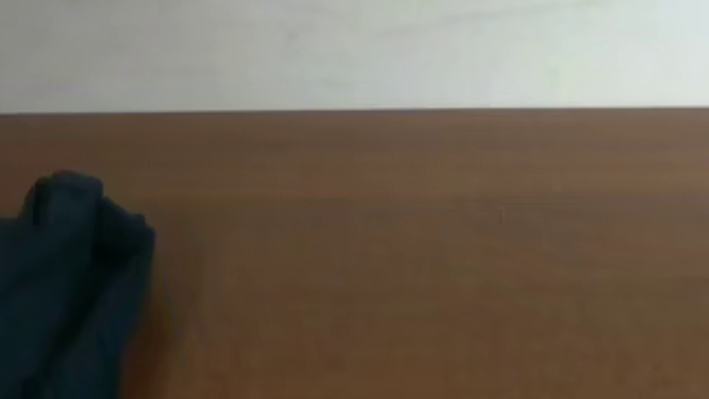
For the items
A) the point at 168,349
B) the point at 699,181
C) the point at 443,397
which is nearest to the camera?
the point at 443,397

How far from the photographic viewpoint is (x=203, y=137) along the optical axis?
59.0cm

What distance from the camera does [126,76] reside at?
63.2 centimetres

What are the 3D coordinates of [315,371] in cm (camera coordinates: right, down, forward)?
(-1.8, 8.3, 35.2)

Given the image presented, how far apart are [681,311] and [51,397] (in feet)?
1.010

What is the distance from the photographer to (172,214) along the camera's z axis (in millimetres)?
490

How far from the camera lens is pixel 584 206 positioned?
1.550ft

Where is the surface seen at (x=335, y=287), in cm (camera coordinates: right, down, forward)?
(-0.9, 5.0, 41.0)

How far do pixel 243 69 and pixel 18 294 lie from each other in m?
0.326

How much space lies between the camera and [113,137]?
0.597 m

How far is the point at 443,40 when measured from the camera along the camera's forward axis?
60.0 cm

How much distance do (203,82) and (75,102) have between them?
11.2 centimetres

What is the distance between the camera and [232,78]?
62.8 centimetres

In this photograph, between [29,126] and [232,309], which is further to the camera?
[29,126]

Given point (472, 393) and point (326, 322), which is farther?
point (326, 322)

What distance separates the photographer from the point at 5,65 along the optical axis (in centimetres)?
63.2

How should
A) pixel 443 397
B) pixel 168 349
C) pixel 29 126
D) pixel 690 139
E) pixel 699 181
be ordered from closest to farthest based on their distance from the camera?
1. pixel 443 397
2. pixel 168 349
3. pixel 699 181
4. pixel 690 139
5. pixel 29 126

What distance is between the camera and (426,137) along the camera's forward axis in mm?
575

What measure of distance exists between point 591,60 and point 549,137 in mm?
91

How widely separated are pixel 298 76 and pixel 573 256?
0.304 meters

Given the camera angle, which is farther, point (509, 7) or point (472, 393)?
point (509, 7)

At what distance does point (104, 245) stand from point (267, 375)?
12.4cm

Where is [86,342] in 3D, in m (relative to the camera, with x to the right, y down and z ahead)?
(-0.117, 0.064, 0.333)
